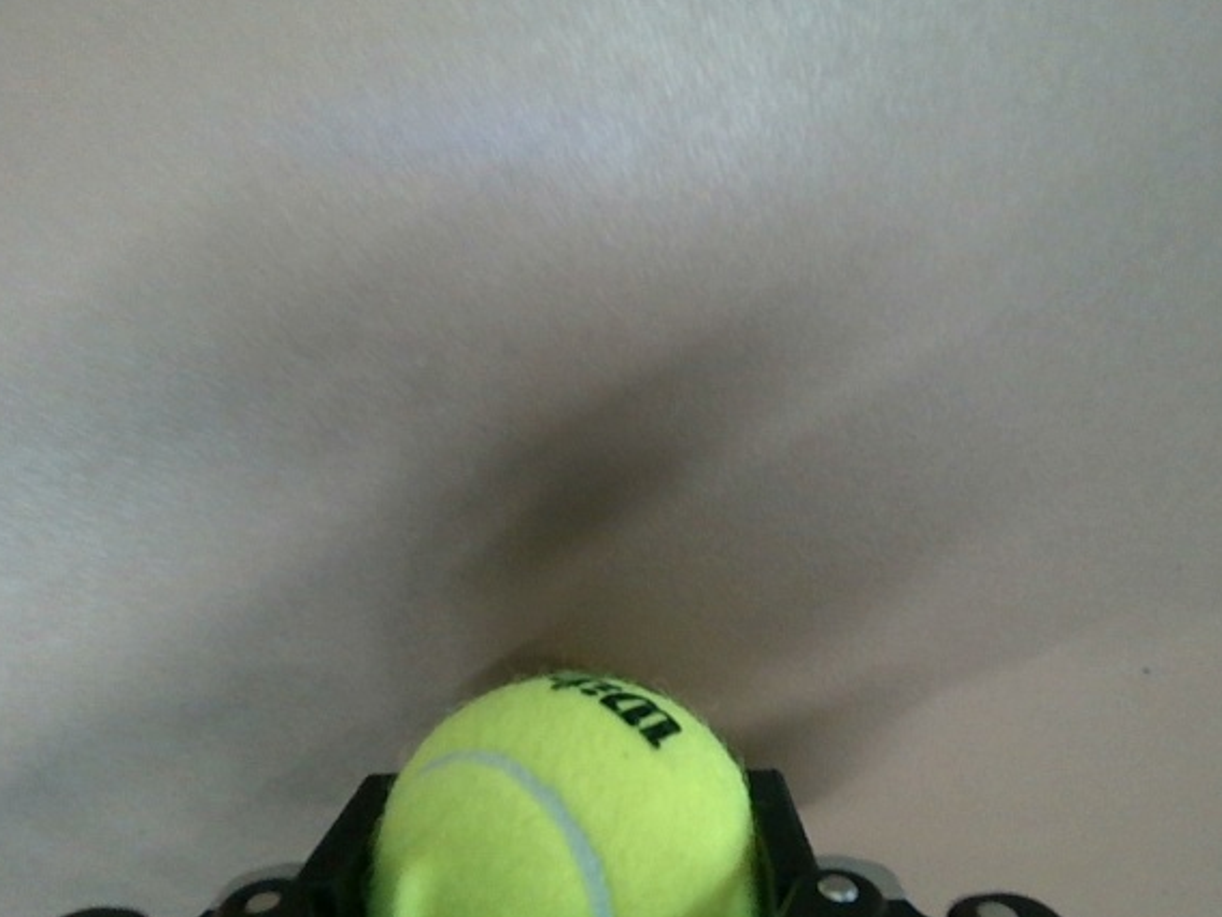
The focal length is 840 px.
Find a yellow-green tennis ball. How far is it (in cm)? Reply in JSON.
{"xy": [564, 877], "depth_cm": 12.0}
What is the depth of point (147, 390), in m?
0.144
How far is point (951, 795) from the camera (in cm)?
17.8
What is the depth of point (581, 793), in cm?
12.8
